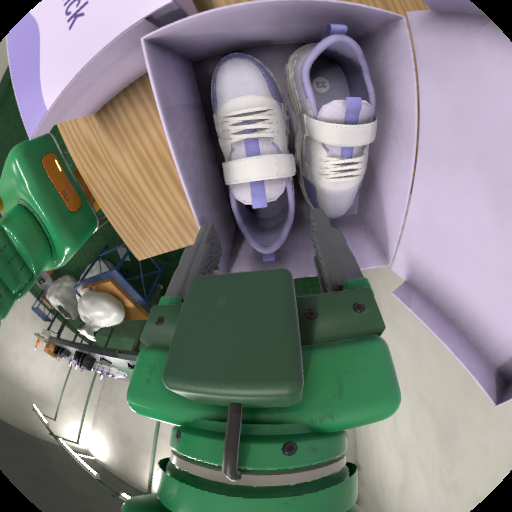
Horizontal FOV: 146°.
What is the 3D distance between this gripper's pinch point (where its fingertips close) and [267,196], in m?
0.032

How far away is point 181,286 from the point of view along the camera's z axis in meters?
0.103

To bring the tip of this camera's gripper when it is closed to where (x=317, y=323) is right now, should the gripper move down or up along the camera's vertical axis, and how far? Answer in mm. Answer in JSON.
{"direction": "down", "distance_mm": 43}

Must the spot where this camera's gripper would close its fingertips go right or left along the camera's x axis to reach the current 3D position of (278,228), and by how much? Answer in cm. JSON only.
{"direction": "right", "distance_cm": 1.9}

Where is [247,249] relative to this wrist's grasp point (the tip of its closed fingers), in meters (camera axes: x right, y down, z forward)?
(-0.017, 0.012, 0.102)

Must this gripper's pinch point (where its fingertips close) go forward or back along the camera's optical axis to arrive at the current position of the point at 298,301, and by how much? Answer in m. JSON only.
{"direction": "back", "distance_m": 0.085}

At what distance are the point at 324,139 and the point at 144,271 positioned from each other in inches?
70.86

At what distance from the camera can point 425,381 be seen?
40.6cm

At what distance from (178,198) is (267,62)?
0.726 feet

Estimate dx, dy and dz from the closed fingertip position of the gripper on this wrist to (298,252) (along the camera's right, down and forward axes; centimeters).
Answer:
(4.5, 1.6, 8.0)

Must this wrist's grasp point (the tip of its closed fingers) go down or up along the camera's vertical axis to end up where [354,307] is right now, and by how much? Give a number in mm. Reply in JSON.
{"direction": "down", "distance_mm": 39}

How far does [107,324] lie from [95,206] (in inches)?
37.24

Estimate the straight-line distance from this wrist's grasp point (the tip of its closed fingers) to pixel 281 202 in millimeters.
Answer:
110

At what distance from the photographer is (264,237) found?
218 millimetres

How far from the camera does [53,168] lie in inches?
9.46

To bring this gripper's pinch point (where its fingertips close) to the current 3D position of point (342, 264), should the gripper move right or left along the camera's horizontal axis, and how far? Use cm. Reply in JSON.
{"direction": "right", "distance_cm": 3.7}

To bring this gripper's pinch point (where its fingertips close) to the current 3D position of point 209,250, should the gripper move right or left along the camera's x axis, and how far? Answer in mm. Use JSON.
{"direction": "left", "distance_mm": 38}

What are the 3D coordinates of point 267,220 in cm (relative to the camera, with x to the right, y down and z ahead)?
(1.5, -4.7, 26.3)

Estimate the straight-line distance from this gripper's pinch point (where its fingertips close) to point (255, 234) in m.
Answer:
0.062

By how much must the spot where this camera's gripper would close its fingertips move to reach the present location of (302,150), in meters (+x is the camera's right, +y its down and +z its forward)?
(0.044, -0.092, 0.034)
